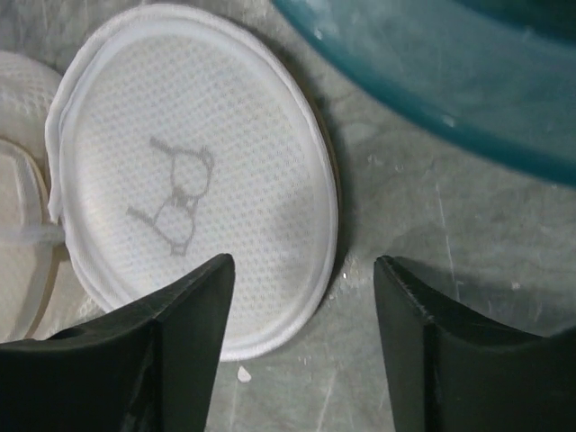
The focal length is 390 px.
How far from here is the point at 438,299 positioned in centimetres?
9.3

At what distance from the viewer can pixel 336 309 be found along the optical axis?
0.17 meters

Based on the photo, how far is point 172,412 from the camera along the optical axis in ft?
0.29

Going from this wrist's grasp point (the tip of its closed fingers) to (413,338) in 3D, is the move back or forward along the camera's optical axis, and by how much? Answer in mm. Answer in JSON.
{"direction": "back", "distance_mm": 65}

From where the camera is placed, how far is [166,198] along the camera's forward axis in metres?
0.20

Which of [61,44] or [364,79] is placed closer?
[364,79]

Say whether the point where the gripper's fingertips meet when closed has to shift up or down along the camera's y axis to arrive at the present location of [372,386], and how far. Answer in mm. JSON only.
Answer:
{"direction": "down", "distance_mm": 57}

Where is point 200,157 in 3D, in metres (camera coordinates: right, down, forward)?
(-0.040, -0.027, 0.185)

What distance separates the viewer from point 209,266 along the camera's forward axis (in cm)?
13.0

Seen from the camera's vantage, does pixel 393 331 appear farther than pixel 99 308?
No

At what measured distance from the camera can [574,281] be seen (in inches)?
4.59

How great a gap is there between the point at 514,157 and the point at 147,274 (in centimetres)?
17.7

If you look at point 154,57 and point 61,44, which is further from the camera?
point 61,44

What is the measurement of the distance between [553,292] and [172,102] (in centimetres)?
17.1

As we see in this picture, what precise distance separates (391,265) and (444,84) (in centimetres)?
6.1

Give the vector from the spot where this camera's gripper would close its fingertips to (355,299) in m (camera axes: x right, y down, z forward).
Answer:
(0.022, 0.017, 0.012)

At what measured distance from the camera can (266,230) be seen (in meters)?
0.17

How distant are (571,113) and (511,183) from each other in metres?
0.03

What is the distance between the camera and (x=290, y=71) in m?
0.15

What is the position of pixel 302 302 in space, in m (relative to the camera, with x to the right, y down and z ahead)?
(0.007, 0.038, 0.170)

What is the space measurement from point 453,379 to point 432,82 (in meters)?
0.10

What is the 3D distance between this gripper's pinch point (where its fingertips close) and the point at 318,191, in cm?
2.9

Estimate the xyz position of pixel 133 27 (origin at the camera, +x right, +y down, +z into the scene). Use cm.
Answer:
(-6.5, -8.0, 16.9)

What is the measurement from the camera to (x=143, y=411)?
0.07m

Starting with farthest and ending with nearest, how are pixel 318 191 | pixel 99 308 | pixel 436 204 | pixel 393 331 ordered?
pixel 99 308
pixel 318 191
pixel 436 204
pixel 393 331

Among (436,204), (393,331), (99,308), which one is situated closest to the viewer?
(393,331)

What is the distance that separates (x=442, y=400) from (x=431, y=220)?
0.265 feet
